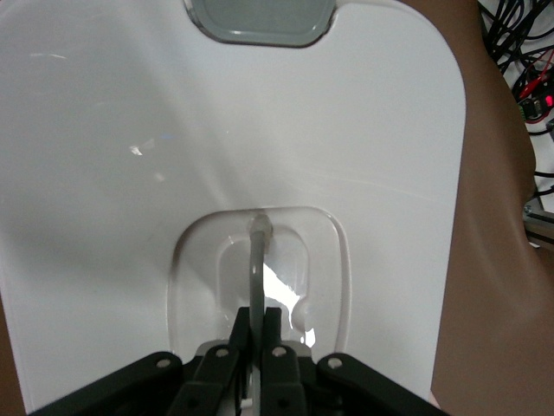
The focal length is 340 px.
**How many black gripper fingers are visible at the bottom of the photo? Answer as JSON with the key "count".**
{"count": 2}

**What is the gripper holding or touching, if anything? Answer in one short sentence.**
The gripper appears to be holding a thin grey rod-like object between its black fingers.

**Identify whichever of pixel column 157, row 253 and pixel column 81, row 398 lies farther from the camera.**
Probably pixel column 157, row 253.

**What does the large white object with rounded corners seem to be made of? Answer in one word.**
Plastic

